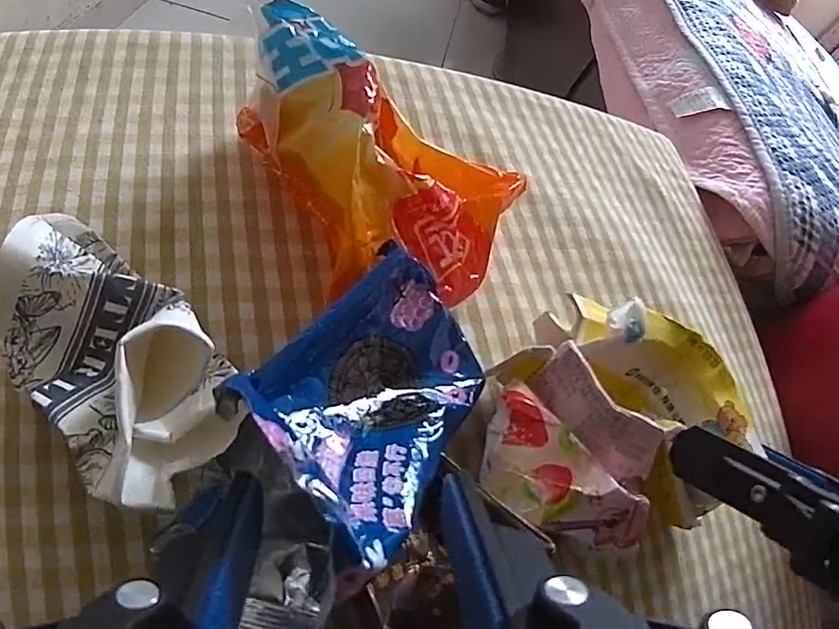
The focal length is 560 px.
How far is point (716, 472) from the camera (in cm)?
14.5
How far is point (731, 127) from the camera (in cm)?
34.5
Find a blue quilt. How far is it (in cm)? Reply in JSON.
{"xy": [827, 235], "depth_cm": 29.4}
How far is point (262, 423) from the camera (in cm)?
10.1
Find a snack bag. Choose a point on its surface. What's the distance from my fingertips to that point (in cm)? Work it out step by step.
Where the fingertips would meet: at (353, 491), depth ≈ 13.1 cm
Snack bag: at (320, 120), depth ≈ 16.5 cm
Ahead = object depth - fingertip depth = 16.5 - 13.1 = 3.4 cm
Right of the fingertips ≈ -1.0 cm
Down from the fingertips ≈ -10.5 cm
Straight-line distance = √(ahead² + right² + down²) = √(3.4² + (-1.0)² + (-10.5)²) = 11.1 cm
